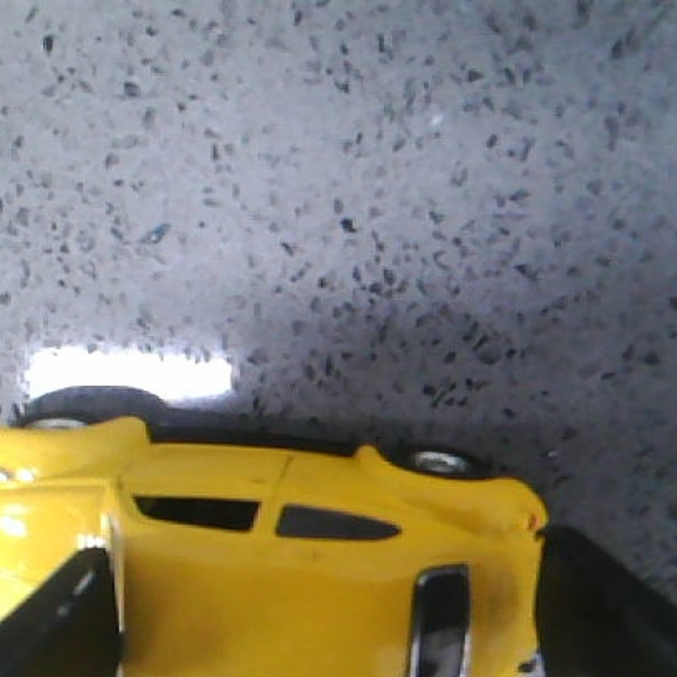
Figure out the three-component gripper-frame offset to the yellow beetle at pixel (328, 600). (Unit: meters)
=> left by 0.002 m; up by 0.003 m; back by 0.004 m
